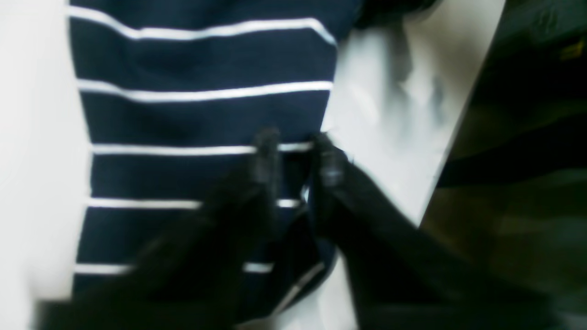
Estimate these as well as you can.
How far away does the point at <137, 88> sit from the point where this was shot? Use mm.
Roughly 111 mm.
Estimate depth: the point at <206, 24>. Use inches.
About 4.7 in from the camera.
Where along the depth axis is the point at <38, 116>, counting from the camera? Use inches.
The camera is 4.0 in from the point at <38, 116>.
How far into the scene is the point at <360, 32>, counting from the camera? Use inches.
Estimated at 6.7 in.
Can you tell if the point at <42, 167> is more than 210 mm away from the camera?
No.
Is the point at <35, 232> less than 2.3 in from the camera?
No.
